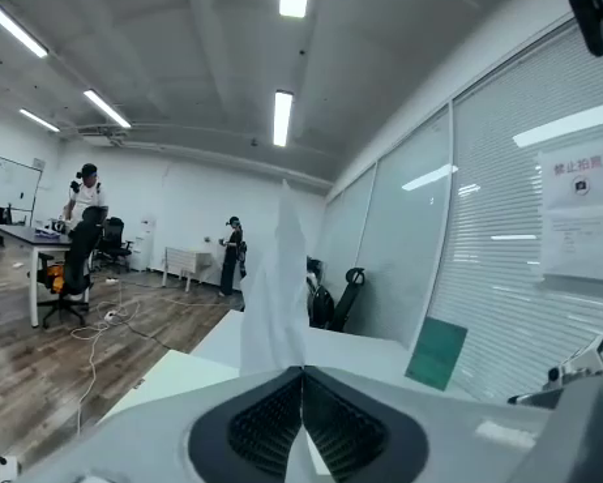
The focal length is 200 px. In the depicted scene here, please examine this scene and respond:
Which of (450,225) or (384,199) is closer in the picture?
(450,225)

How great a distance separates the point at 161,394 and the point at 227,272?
147.67 inches

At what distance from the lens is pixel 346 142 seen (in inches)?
153.04

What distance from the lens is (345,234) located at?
273.4 centimetres

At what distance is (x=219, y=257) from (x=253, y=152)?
2.40 m

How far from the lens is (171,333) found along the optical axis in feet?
5.78

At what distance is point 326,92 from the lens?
9.298 feet

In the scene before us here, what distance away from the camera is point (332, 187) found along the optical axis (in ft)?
13.93

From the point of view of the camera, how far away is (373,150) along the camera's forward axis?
7.839 feet

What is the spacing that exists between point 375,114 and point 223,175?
338.7 cm

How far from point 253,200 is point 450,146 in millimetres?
4004

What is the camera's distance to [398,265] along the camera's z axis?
133.1cm

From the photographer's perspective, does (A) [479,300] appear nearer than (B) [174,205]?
Yes

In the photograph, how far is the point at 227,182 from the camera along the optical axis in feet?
14.49

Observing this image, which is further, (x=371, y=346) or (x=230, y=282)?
(x=230, y=282)

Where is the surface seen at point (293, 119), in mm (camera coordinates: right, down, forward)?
(-169, -2410, 3650)

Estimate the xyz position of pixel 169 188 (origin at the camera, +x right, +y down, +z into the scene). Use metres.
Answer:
(-3.073, -1.310, 4.135)
